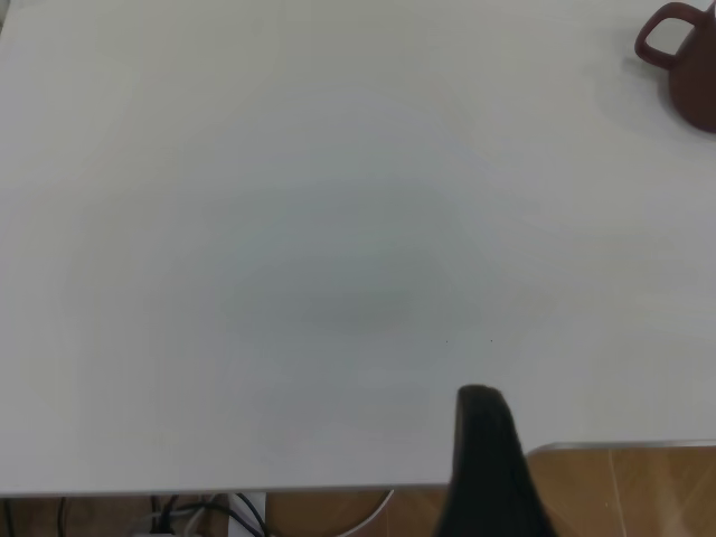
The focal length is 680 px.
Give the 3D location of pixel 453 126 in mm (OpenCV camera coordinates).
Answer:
(74, -126, 574)

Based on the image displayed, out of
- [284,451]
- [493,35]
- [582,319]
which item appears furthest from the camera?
[493,35]

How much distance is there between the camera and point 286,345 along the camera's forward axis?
0.492m

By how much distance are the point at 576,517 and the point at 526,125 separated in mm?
1040

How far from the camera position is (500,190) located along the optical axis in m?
0.548

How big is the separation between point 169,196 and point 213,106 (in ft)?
0.303

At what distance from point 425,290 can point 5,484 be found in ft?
1.027

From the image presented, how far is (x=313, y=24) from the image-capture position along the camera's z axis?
62.2 cm

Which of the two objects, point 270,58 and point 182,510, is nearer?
point 270,58

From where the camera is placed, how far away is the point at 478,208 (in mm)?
541

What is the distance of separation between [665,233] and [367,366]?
0.253 metres

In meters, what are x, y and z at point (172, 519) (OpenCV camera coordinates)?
(-0.378, 0.477, 1.356)

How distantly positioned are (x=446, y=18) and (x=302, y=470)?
0.417 meters

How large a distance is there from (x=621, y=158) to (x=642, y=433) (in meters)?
0.224

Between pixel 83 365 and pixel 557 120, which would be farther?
pixel 557 120

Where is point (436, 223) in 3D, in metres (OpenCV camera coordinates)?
(0.056, -0.042, 0.535)

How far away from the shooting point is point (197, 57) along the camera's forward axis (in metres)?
0.604

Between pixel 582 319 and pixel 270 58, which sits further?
pixel 270 58

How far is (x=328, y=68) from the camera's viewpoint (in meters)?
0.600

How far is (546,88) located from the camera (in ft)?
1.939

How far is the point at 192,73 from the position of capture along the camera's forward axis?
0.596 m

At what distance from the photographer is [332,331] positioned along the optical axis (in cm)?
49.7

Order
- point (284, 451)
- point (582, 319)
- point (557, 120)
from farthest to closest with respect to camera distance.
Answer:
1. point (557, 120)
2. point (582, 319)
3. point (284, 451)
